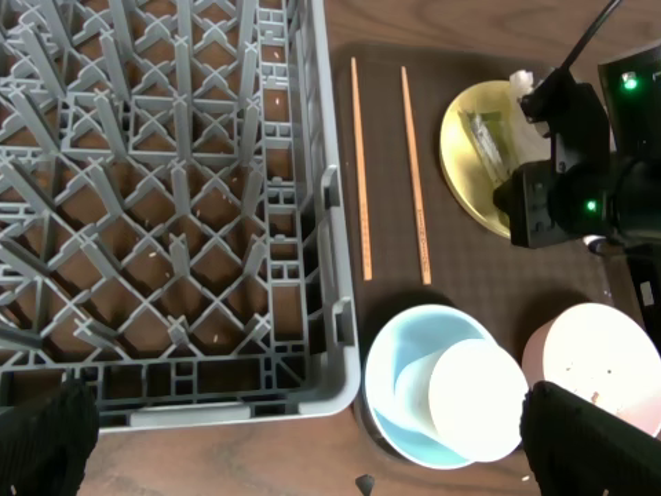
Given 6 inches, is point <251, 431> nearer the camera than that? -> nope
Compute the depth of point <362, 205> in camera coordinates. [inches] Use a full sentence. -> The camera sees point <362, 205> at a depth of 16.6 inches.
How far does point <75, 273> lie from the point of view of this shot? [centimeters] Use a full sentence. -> From the viewpoint of this photo, point <75, 273> is 33.5 centimeters away.
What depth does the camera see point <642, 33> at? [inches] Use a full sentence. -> Point <642, 33> appears at a camera distance of 23.9 inches.
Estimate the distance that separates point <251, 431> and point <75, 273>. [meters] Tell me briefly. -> Straight-line distance, point <251, 431> to point <75, 273>: 0.184 meters.
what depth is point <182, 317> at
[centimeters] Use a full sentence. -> Seen from the camera, point <182, 317> lies at a depth of 33.3 centimeters.
